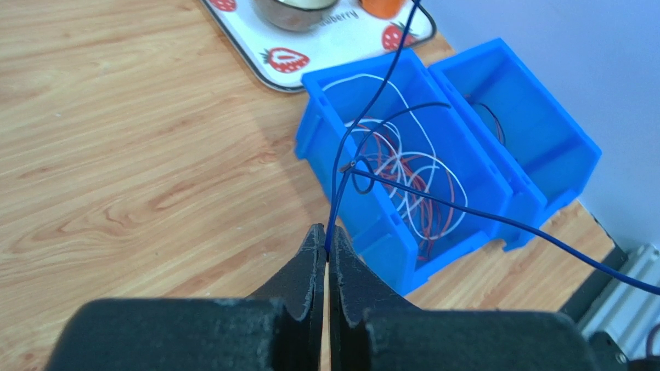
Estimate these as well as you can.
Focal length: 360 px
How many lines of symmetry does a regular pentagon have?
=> A regular pentagon has five lines of symmetry.
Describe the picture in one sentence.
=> A black gripper holds a dark blue cable over a wooden surface, with blue bins containing wires and a tray with strawberry pictures nearby.
Give me the depth of the strawberry-print tray seen at [319, 53]. No need to be exact.
=> approx. 529 millimetres
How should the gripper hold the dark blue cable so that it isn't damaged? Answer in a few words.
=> Grip gently, without sharp bends.
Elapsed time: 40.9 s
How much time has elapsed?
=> The elapsed time is 40.9 seconds.
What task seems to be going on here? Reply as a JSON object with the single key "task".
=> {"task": "sorting cables into blue bins"}
